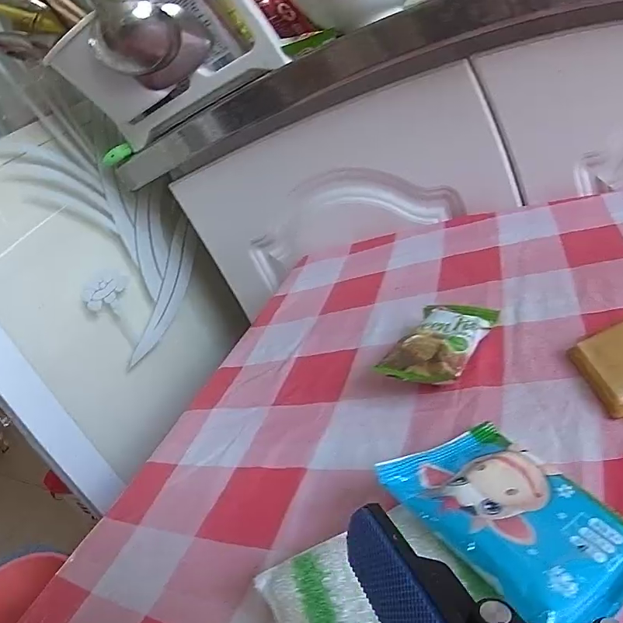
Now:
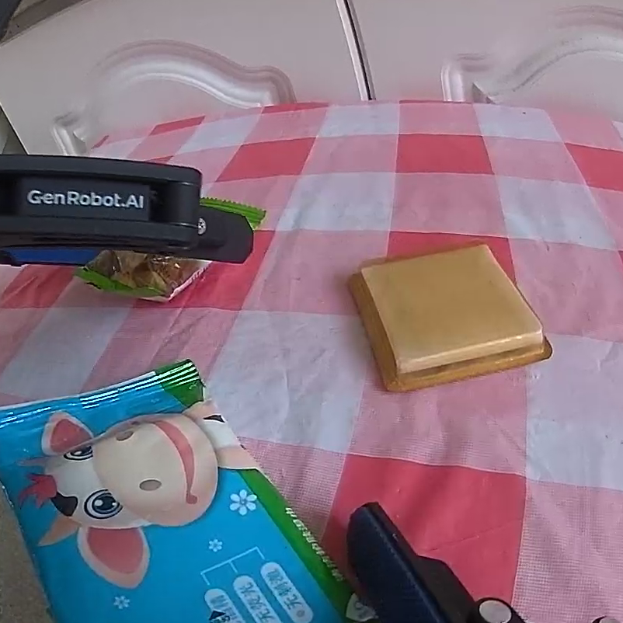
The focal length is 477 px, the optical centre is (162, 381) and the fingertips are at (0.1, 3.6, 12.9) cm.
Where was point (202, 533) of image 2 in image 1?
[552, 511]
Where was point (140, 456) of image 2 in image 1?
[497, 477]
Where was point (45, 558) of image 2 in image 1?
[478, 540]
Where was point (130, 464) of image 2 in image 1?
[493, 482]
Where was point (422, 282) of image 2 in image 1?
[617, 345]
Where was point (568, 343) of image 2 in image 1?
out of view
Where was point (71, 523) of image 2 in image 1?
[481, 519]
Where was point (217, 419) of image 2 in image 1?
[527, 451]
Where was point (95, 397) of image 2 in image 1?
[437, 452]
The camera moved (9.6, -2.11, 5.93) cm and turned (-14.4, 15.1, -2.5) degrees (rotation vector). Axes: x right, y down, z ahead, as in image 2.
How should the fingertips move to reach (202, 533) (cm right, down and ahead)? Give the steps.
Same point in image 1: (552, 511)
Lens distortion: too large to triangulate
Depth by eye: about 11.2 cm
Right of the camera = (x - centre x) * depth / focal length = (202 - 162) * 11.2 / 477 = 0.9 cm
Down from the camera = (y - centre y) * depth / focal length = (533 - 381) * 11.2 / 477 = 3.6 cm
From the fingertips = (right, down, depth) - fingertips = (0.9, 3.6, 11.2) - (0.1, 3.6, 12.9) = (0.8, 0.0, -1.7) cm
Would closing now pinch that exact spot? yes
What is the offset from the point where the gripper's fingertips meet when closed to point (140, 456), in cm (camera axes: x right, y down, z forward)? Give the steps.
Same point in image 1: (497, 477)
Lens distortion: too large to triangulate
Depth by eye: about 13.3 cm
Right of the camera = (x - centre x) * depth / focal length = (140 - 162) * 13.3 / 477 = -0.6 cm
Down from the camera = (y - centre y) * depth / focal length = (456 - 381) * 13.3 / 477 = 2.1 cm
From the fingertips = (right, down, depth) - fingertips = (-0.6, 2.1, 13.3) - (0.1, 3.6, 12.9) = (-0.7, -1.5, 0.4) cm
Would closing now pinch that exact spot? maybe
